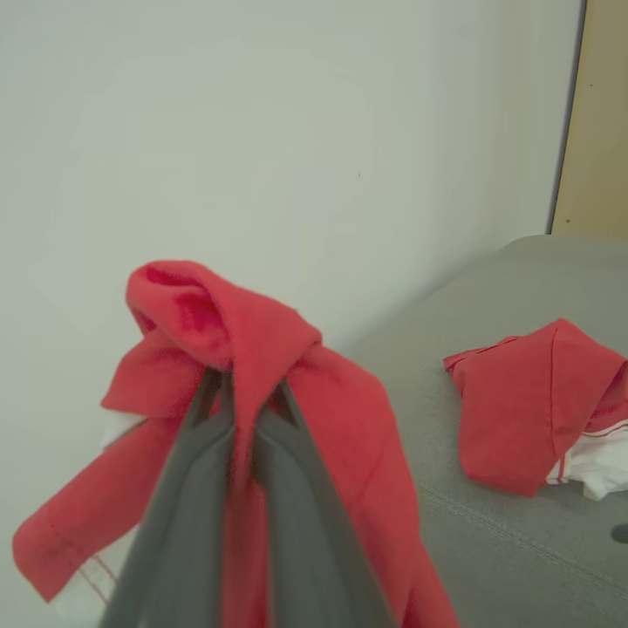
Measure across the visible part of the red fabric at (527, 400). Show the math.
True size ~ 16.3 cm
Edge pixels: (459, 447), (605, 347)
Size in pixels = sqrt((605 - 459)**2 + (447 - 347)**2) = 177 px
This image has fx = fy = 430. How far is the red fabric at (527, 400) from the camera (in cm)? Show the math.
Distance = focal length * true size / size in pixels = 430 * 16.3 / 177 = 39.6 cm
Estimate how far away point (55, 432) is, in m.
0.477
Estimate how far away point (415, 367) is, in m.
0.593
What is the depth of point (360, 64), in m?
0.647
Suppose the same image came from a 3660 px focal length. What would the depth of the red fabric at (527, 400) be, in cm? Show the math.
Distance = focal length * true size / size in pixels = 3660 * 16.3 / 177 = 337.1 cm
